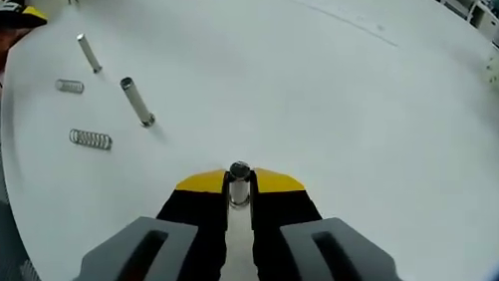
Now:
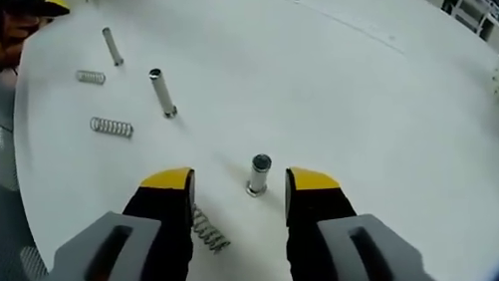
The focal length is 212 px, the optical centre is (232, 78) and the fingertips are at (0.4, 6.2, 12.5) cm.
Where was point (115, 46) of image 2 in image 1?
[92, 54]
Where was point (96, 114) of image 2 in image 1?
[75, 125]
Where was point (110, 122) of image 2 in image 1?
[88, 133]
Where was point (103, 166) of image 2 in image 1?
[84, 180]
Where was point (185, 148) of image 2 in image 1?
[165, 158]
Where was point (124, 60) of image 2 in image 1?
[102, 67]
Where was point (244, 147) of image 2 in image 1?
[225, 154]
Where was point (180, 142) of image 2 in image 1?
[160, 152]
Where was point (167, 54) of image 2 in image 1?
[146, 58]
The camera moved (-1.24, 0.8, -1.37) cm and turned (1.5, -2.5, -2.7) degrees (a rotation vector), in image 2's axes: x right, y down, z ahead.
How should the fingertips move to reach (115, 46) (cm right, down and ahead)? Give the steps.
In image 1: (92, 54)
Lens distortion: too large to triangulate
Depth by eye ≈ 25.8 cm
Right of the camera ≈ -16.3 cm
Down from the camera ≈ -4.5 cm
Offset = (right, down, depth) − fingertips = (-16.3, -4.5, 25.8) − (0.4, 6.2, 12.5) = (-16.7, -10.7, 13.3) cm
Would the fingertips close on that exact spot? no
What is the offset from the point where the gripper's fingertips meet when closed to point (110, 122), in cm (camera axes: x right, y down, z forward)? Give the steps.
In image 1: (88, 133)
Lens distortion: too large to triangulate
Depth by eye ≈ 19.8 cm
Right of the camera ≈ -13.3 cm
Down from the camera ≈ 4.7 cm
Offset = (right, down, depth) − fingertips = (-13.3, 4.7, 19.8) − (0.4, 6.2, 12.5) = (-13.7, -1.5, 7.3) cm
Would the fingertips close on that exact spot? no
